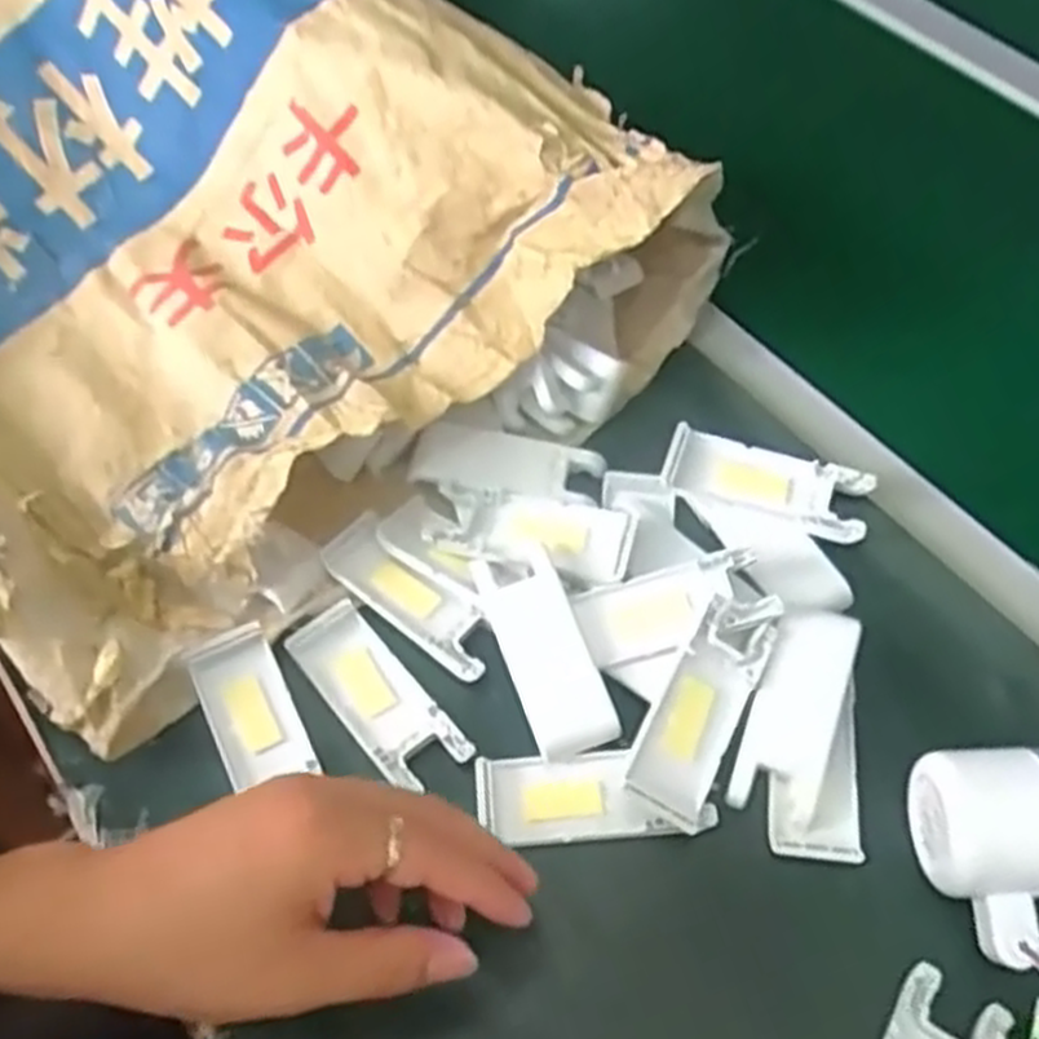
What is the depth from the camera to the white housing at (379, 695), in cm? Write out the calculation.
Edge pixels: (291, 634), (424, 791)
Physical span across the view ~ 9.8 cm
Apparent span = sqrt((424 - 291)**2 + (791 - 634)**2) = 206 px
Focal length ~ 990 px
Distance = focal length * physical span / apparent span = 990 * 9.8 / 206 = 47.1 cm
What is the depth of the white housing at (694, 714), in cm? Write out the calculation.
Edge pixels: (763, 597), (669, 819)
Physical span across the view ~ 10.8 cm
Apparent span = sqrt((763 - 669)**2 + (819 - 597)**2) = 241 px
Distance = focal length * physical span / apparent span = 990 * 10.8 / 241 = 44.4 cm
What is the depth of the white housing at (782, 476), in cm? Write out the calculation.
Edge pixels: (663, 463), (866, 527)
Physical span across the view ~ 11.0 cm
Apparent span = sqrt((866 - 663)**2 + (527 - 463)**2) = 213 px
Distance = focal length * physical span / apparent span = 990 * 11.0 / 213 = 51.1 cm
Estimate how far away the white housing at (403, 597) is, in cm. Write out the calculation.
Edge pixels: (337, 535), (483, 674)
Physical span across the view ~ 10.0 cm
Apparent span = sqrt((483 - 337)**2 + (674 - 535)**2) = 202 px
Distance = focal length * physical span / apparent span = 990 * 10.0 / 202 = 49.0 cm
